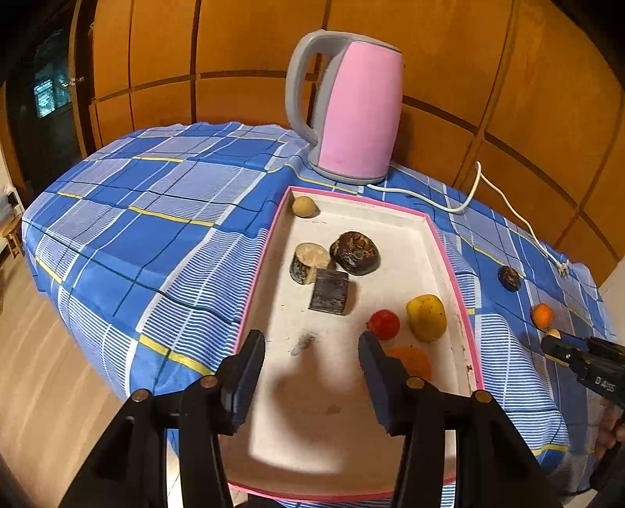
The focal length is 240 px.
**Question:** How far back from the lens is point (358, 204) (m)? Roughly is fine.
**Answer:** Approximately 0.29 m

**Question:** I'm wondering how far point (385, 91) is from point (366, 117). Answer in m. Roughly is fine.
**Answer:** Approximately 0.05 m

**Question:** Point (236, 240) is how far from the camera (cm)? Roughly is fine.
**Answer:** Approximately 26 cm

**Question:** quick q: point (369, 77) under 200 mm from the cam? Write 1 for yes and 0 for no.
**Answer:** 0

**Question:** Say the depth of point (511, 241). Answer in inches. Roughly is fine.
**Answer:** Approximately 15 in

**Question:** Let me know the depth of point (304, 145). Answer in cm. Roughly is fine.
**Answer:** Approximately 42 cm

